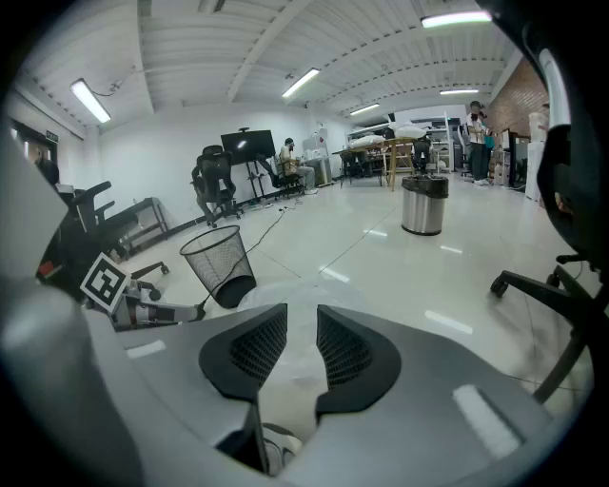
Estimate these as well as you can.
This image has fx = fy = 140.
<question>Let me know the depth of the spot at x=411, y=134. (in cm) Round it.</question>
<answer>127 centimetres</answer>
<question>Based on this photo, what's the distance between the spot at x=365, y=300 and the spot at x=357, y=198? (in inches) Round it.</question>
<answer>61 inches</answer>
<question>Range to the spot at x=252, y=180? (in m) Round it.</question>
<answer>3.09 metres</answer>
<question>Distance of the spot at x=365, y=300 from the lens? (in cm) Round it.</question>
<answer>41 centimetres</answer>
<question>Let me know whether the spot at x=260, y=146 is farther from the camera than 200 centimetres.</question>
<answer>Yes</answer>
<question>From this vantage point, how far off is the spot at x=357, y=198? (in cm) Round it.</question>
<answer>171 centimetres</answer>
